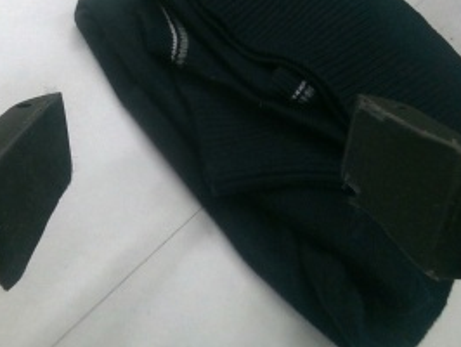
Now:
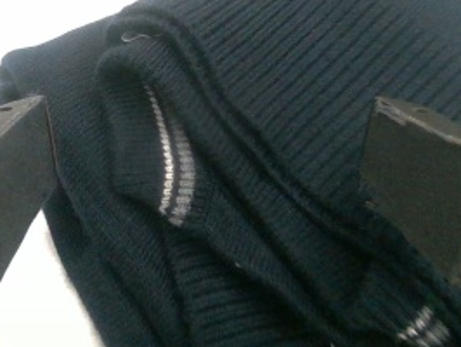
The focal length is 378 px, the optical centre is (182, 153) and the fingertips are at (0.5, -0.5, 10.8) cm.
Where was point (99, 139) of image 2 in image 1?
[137, 28]
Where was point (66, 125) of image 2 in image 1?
[119, 25]
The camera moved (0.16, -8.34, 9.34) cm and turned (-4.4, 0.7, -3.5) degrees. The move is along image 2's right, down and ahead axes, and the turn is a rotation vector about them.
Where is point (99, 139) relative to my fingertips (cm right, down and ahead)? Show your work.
In image 1: (137, 28)
Lens distortion: small
Without the rotation = (137, 28) rotated by (4.4, -0.7, 3.5) degrees = (140, -8)
Shift in y = -8 - 139 = -147 px
Pixels from centre = -8 - 153 = -161 px
Depth = (focal length * move down - pixels from centre * move ahead) / shift = (378 * (-8.34) - (-161) * 9.34) / (-147) = (-3152.52 - (-1503.74)) / (-147) = -1648.78 / (-147) = 11.2 cm
Right of the camera = (x - centre x) * depth / focal length = (99 - 182) * 11.2 / 378 = -2.5 cm
Down from the camera = (y - centre y) * depth / focal length = (139 - 153) * 11.2 / 378 = -0.4 cm
From the fingertips = (right, down, depth) - fingertips = (-2.5, -0.4, 11.2) - (0.5, -0.5, 10.8) = (-3.0, 0.1, 0.4) cm
Between the fingers? maybe
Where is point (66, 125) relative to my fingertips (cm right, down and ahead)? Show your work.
In image 1: (119, 25)
Lens distortion: small
Without the rotation = (119, 25) rotated by (4.4, -0.7, 3.5) degrees = (121, -12)
Shift in y = -12 - 125 = -137 px
Pixels from centre = -12 - 153 = -165 px
Depth = (focal length * move down - pixels from centre * move ahead) / shift = (378 * (-8.34) - (-165) * 9.34) / (-137) = (-3152.52 - (-1541.1)) / (-137) = -1611.42 / (-137) = 11.8 cm
Right of the camera = (x - centre x) * depth / focal length = (66 - 182) * 11.8 / 378 = -3.6 cm
Down from the camera = (y - centre y) * depth / focal length = (125 - 153) * 11.8 / 378 = -0.9 cm
From the fingertips = (right, down, depth) - fingertips = (-3.6, -0.9, 11.8) - (0.5, -0.5, 10.8) = (-4.1, -0.4, 1.0) cm
Between the fingers? maybe
